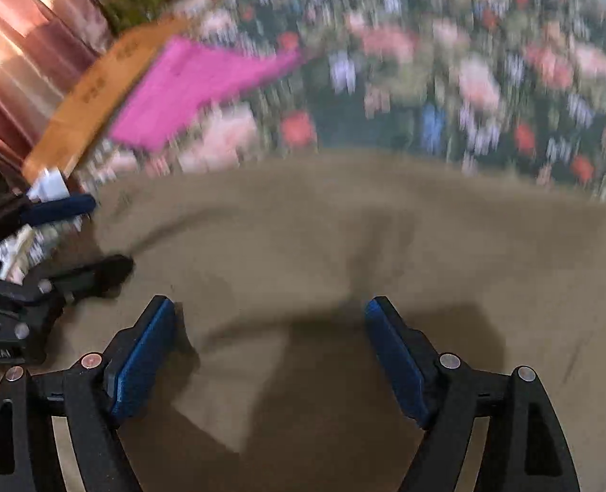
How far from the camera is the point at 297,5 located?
32.3cm

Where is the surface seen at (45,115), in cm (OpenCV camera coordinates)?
(-128.6, -64.9, 95.0)

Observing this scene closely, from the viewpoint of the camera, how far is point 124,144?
1.023ft

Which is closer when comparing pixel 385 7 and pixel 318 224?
pixel 318 224

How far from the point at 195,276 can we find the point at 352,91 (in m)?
0.123

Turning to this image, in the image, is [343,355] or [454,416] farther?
[343,355]

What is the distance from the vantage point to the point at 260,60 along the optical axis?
312mm

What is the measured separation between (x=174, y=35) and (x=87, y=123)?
26.6 cm

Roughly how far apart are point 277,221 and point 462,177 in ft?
0.298

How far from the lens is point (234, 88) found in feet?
0.966

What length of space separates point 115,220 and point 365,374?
14.7cm

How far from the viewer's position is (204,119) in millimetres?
183

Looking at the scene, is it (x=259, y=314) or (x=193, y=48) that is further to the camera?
(x=193, y=48)

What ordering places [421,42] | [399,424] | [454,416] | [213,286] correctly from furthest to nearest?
1. [421,42]
2. [213,286]
3. [399,424]
4. [454,416]

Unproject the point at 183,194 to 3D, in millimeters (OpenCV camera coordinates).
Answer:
(-57, -25, 132)

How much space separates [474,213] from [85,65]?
176.3 centimetres

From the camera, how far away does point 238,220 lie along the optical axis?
0.122 meters

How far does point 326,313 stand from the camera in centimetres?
10.9

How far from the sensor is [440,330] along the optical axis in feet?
0.339

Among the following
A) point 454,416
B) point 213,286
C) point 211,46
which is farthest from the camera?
point 211,46

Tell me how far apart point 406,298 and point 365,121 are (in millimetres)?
88

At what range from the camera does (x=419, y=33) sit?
169 mm

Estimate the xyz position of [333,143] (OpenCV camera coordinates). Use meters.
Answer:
(0.016, -0.050, 0.138)
